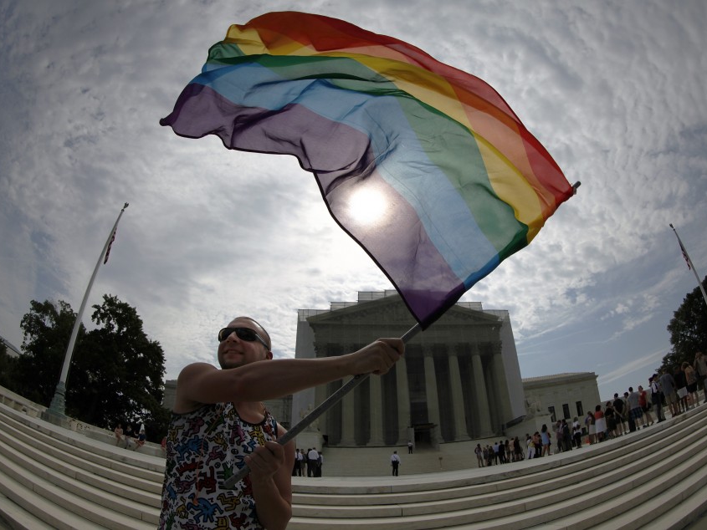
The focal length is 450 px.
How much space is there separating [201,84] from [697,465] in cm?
945

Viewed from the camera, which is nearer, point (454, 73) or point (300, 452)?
point (454, 73)

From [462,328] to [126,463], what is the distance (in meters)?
37.5

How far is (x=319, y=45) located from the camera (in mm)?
3366

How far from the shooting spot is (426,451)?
109ft

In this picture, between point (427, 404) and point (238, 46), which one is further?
point (427, 404)

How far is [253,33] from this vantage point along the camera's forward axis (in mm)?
3422

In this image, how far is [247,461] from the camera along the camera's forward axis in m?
1.54

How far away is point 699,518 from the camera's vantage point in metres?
4.98

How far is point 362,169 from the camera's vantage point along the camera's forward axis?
293cm

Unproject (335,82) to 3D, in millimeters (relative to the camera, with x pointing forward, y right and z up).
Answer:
(3244, -125, 1329)

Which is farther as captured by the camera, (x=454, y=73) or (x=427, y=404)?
(x=427, y=404)

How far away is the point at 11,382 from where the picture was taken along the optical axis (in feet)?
109

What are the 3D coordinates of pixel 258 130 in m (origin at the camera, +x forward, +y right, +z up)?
(3.10, -0.65, 0.93)

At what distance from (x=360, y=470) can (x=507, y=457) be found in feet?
30.6

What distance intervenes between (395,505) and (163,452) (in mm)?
13960

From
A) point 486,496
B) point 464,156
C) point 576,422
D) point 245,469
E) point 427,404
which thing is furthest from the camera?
point 427,404

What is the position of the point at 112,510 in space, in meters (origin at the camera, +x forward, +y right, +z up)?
(6.87, -3.66, -3.74)

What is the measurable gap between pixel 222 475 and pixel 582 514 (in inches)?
268

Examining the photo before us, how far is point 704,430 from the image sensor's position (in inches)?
395

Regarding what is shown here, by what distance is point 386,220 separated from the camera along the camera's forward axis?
2.71 meters

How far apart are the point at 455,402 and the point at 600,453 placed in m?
31.5

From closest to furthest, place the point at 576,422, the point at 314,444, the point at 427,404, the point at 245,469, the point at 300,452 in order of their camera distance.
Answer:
the point at 245,469 < the point at 576,422 < the point at 300,452 < the point at 314,444 < the point at 427,404
